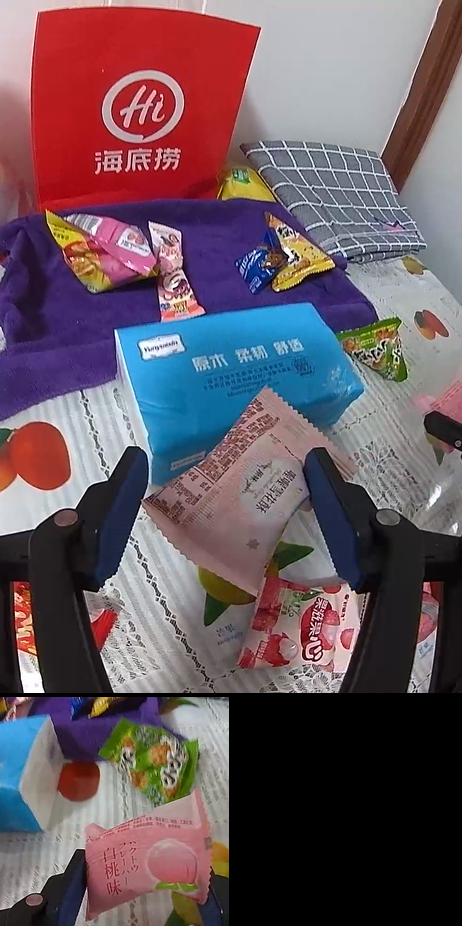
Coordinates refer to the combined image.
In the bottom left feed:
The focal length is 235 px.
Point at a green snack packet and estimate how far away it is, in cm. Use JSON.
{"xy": [154, 761], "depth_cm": 17.9}
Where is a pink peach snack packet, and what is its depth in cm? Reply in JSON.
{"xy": [146, 864], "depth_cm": 8.9}
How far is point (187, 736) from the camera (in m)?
0.245
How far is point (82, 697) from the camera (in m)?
0.253
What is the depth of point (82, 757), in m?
0.225
